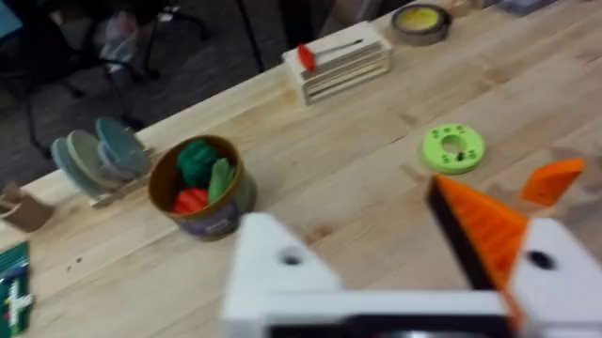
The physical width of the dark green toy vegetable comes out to 6 centimeters.
